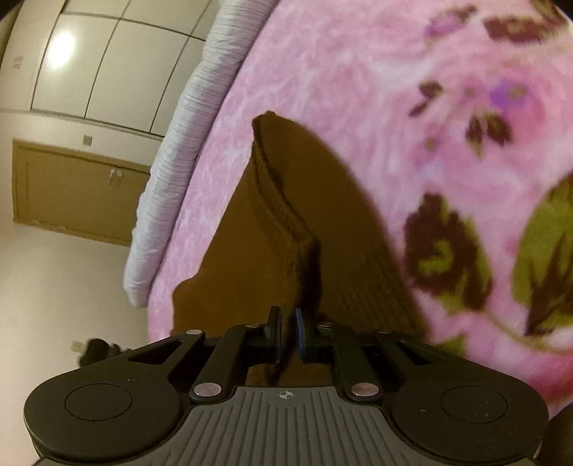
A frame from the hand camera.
Query: Guess how far the spot at pixel (420, 326) is from the lens. Measure in cm.
Result: 11.3
Query: Between the spot at pixel (200, 141) and the spot at pixel (399, 314), what's the distance in cm?
Result: 75.4
Query: I'm wondering how far the spot at pixel (104, 75) is from the spot at pixel (420, 326). Measure in cm.
Result: 235.1
